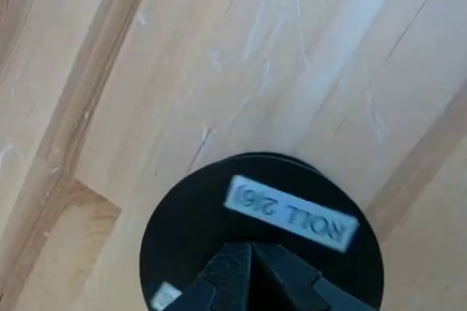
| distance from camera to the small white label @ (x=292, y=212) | 9.2 centimeters |
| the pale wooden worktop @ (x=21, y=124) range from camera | 13.8 centimeters |
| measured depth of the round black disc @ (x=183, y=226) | 9.8 centimeters |
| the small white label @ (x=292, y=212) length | 3.5 centimeters |
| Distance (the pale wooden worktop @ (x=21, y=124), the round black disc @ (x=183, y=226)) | 8.7 centimeters |
